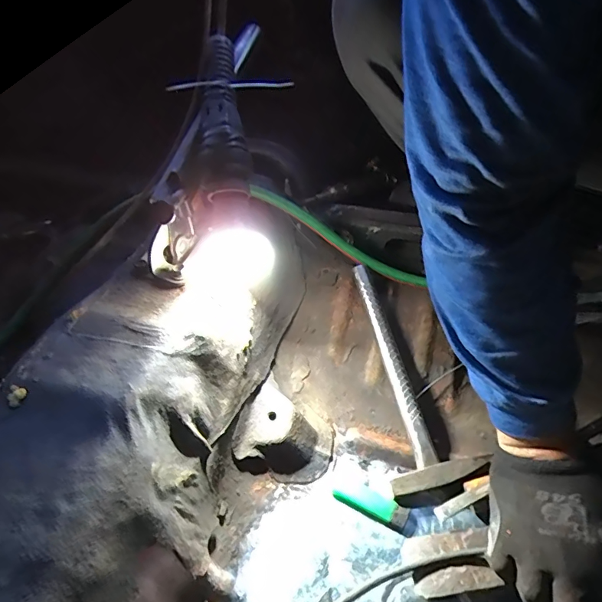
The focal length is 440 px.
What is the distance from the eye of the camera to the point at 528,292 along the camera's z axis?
320mm

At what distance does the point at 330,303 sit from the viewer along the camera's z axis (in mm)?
589

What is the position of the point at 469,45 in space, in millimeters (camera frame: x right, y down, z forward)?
(91, -139, 238)

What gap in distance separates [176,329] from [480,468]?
33.8cm

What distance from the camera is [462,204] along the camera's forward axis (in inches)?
11.87

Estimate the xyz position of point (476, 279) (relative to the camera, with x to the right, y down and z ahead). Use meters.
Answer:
(0.130, -0.016, 0.326)

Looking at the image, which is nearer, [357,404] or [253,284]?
[253,284]

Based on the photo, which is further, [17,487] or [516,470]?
[516,470]

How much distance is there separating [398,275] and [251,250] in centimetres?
22.6

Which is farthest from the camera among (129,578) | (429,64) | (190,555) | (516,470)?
(516,470)

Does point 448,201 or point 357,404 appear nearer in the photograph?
point 448,201

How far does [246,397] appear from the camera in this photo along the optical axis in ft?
1.513

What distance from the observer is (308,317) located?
573 millimetres

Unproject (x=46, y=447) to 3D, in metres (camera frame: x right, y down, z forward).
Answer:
(-0.173, 0.100, 0.298)

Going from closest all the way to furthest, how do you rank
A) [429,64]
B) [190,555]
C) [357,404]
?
[429,64], [190,555], [357,404]

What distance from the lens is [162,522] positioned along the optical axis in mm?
321

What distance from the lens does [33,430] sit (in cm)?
30.6

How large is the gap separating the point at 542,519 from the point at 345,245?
36.5cm

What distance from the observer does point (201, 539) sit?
371 mm

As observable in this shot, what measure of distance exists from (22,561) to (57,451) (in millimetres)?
65

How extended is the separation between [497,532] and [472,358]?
0.512 ft

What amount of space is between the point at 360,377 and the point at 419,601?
0.757 feet

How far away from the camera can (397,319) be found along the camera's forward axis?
56.6 cm
